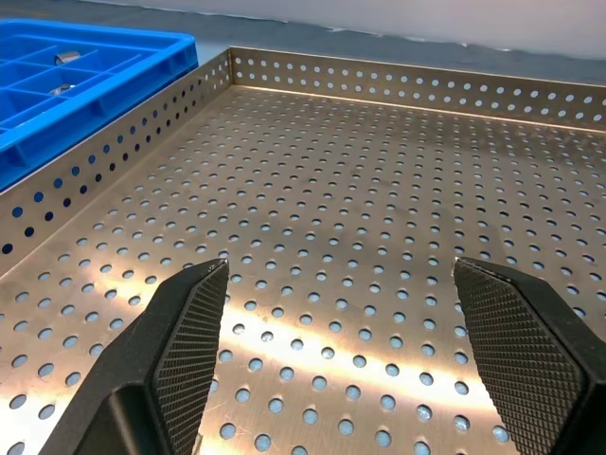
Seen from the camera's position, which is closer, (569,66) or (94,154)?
(94,154)

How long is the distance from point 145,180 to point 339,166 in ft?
0.536

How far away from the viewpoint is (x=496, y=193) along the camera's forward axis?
0.984 feet

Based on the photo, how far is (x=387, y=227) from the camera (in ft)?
0.874

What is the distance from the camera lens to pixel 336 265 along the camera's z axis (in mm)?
238

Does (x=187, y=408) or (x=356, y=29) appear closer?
(x=187, y=408)

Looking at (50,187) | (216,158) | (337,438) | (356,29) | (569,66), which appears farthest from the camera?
(356,29)

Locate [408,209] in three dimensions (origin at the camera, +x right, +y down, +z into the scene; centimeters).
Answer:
(8.3, -1.4, 28.2)

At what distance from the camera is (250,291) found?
222mm

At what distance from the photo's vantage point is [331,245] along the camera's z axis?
0.252 meters

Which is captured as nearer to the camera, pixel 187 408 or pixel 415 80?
pixel 187 408

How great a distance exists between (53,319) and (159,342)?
0.605ft

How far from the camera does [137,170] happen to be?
32.2cm

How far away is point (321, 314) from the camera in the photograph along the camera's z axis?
0.691 feet

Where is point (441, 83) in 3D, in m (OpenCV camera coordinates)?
(0.154, -0.154, 0.399)

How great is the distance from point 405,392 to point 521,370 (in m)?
0.116

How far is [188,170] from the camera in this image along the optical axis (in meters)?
0.322

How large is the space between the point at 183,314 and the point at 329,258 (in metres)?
0.179

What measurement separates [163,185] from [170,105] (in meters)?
0.100

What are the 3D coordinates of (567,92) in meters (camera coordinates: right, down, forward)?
(0.268, -0.135, 0.369)

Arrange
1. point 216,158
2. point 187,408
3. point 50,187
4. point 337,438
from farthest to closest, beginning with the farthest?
point 216,158
point 50,187
point 337,438
point 187,408

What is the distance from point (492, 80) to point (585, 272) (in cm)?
23.4

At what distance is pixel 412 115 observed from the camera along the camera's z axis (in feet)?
1.333
